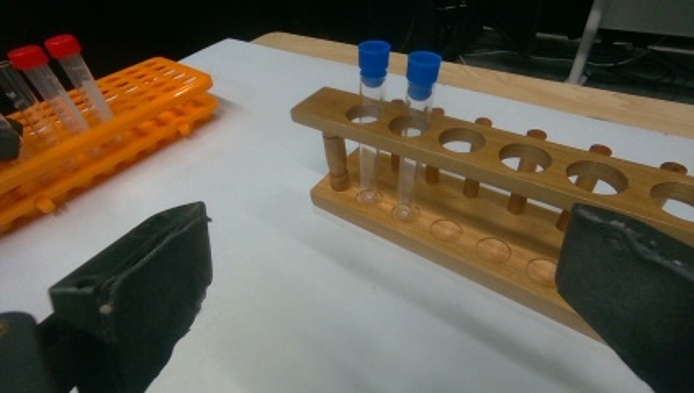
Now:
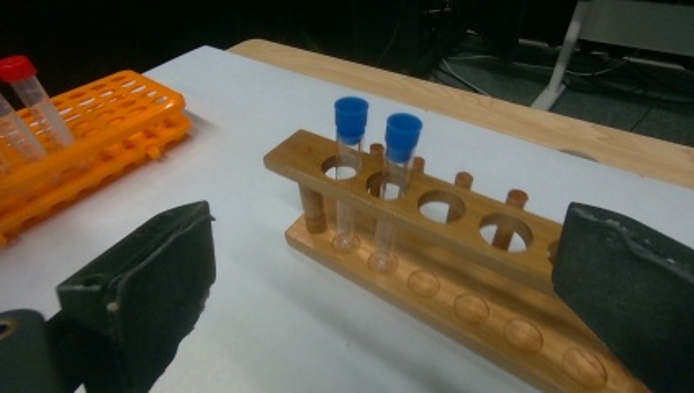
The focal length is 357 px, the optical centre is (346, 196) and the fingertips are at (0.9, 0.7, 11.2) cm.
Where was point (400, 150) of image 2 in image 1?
[421, 86]
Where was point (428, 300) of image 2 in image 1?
[450, 244]
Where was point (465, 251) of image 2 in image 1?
[486, 175]
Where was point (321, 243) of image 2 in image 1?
[345, 198]
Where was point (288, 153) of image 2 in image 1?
[314, 105]
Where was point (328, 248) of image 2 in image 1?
[351, 202]
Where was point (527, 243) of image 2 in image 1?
[547, 166]
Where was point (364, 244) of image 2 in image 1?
[386, 199]
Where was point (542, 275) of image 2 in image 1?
[562, 190]
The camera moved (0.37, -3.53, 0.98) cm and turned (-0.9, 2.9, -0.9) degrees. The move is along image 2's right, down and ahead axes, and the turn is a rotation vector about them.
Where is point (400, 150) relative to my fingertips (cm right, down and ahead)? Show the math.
Same point in image 1: (421, 86)
Lens distortion: small
Corrected for the turn = (421, 86) rotated by (0.9, -2.9, 0.9) degrees = (404, 82)
Disparity in y = 82 - 150 = -68 px
Pixels from centre = 82 - 196 = -114 px
Depth = (focal length * move down - pixels from centre * move ahead) / disparity = (357 * (-3.53) - (-114) * 0.98) / (-68) = (-1260.21 - (-111.72)) / (-68) = -1148.49 / (-68) = 16.9 cm
Right of the camera = (x - centre x) * depth / focal length = (400 - 346) * 16.9 / 357 = 2.6 cm
Down from the camera = (y - centre y) * depth / focal length = (150 - 196) * 16.9 / 357 = -2.2 cm
Offset = (right, down, depth) - fingertips = (2.6, -2.2, 16.9) - (0.9, 0.7, 11.2) = (1.7, -2.9, 5.7) cm
If I closed now, would that point be between the fingertips? no
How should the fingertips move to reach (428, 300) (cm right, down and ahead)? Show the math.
Same point in image 1: (450, 244)
Lens distortion: small
Corrected for the turn = (450, 244) rotated by (0.9, -2.9, 0.9) degrees = (430, 239)
Disparity in y = 239 - 300 = -61 px
Pixels from centre = 239 - 196 = 43 px
Depth = (focal length * move down - pixels from centre * move ahead) / disparity = (357 * (-3.53) - 43 * 0.98) / (-61) = (-1260.21 - 42.14) / (-61) = -1302.35 / (-61) = 21.3 cm
Right of the camera = (x - centre x) * depth / focal length = (428 - 346) * 21.3 / 357 = 4.9 cm
Down from the camera = (y - centre y) * depth / focal length = (300 - 196) * 21.3 / 357 = 6.2 cm
Offset = (right, down, depth) - fingertips = (4.9, 6.2, 21.3) - (0.9, 0.7, 11.2) = (4.0, 5.5, 10.1) cm
If I closed now, would that point be between the fingertips? no
